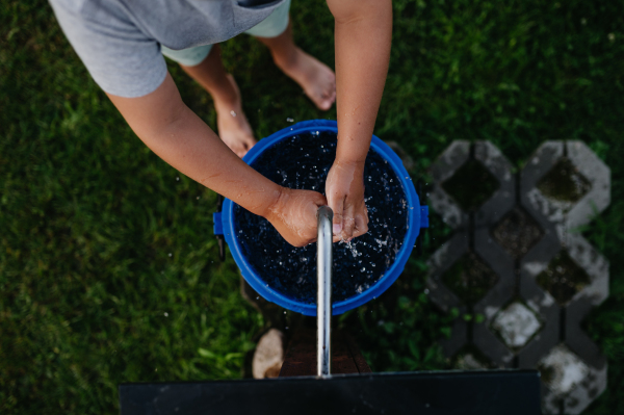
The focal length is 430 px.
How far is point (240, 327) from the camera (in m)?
1.055
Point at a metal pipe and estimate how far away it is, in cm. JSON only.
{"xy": [325, 291], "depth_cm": 55.1}
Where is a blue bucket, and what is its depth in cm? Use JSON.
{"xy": [358, 299], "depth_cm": 73.1}
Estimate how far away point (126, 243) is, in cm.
108.2
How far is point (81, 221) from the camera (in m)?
1.095
